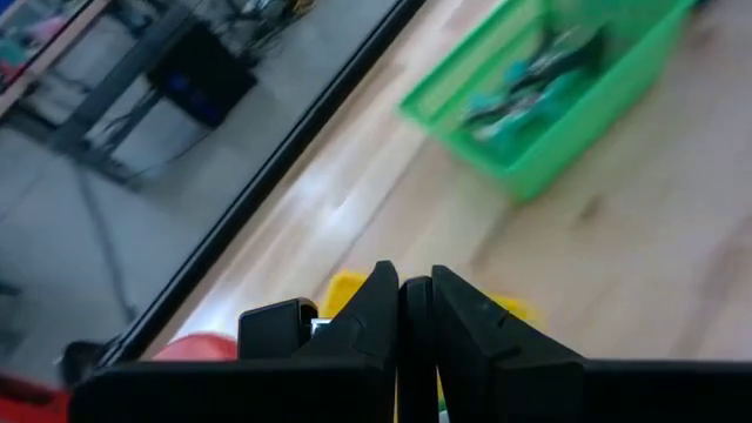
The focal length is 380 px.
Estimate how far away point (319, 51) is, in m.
2.275
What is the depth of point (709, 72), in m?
0.272
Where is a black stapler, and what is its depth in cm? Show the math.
Location: (276, 327)
Endpoints: (239, 330), (310, 327)
Span in pixels = √((310 - 239)² + (330 - 327)²) = 71 px
True span ≈ 2.2 cm
Depth = focal length · true span / span in pixels = 380 · 2.2 / 71 = 11.8 cm
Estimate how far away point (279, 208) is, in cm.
41.0
